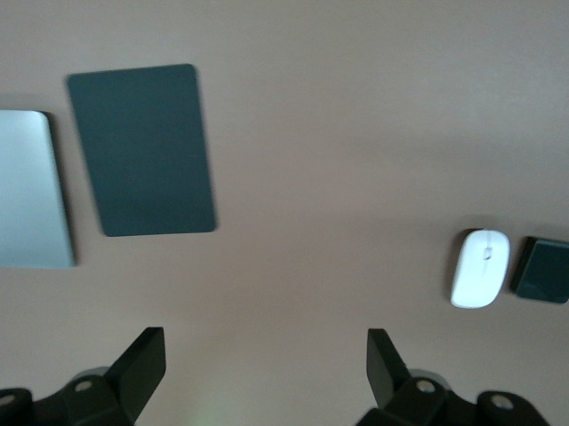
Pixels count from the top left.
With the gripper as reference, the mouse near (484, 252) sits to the right.
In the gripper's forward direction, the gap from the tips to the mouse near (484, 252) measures 26.8 cm.
